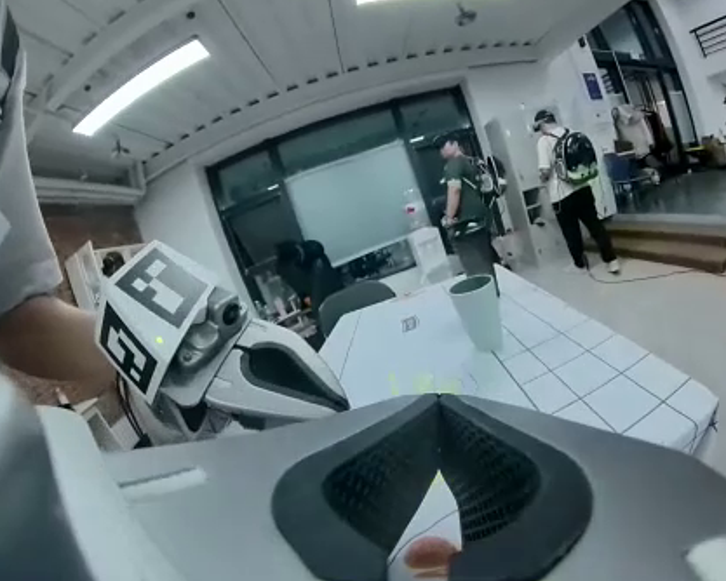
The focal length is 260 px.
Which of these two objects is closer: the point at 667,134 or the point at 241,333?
the point at 241,333

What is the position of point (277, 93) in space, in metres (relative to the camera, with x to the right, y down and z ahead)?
(-1.122, -2.213, 2.656)

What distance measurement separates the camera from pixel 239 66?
1987mm

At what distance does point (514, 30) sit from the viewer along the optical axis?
1900mm

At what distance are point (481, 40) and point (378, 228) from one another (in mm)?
2782

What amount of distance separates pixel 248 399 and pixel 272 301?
12.451ft

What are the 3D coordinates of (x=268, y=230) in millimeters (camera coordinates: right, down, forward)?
(-1274, -773, 3551)

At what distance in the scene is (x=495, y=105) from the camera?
256.2 centimetres

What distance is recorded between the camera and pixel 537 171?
233.2 centimetres

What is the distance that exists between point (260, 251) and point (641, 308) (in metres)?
4.16

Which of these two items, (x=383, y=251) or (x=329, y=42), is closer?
(x=329, y=42)

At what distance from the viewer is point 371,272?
3.70 meters

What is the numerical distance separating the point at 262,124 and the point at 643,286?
417.8cm

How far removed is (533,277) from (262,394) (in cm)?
289.3

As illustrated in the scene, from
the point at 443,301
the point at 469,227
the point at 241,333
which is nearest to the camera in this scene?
the point at 241,333

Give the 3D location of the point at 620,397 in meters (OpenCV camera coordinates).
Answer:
(0.274, 0.133, 0.194)

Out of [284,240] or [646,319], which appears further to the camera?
[284,240]

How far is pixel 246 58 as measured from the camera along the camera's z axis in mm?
1898

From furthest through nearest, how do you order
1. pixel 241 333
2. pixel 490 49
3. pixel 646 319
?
pixel 490 49
pixel 646 319
pixel 241 333

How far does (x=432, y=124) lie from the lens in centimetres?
304.0

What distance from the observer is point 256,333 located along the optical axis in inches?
9.41

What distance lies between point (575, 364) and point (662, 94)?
5.99 m

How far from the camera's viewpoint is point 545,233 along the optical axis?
2.51m
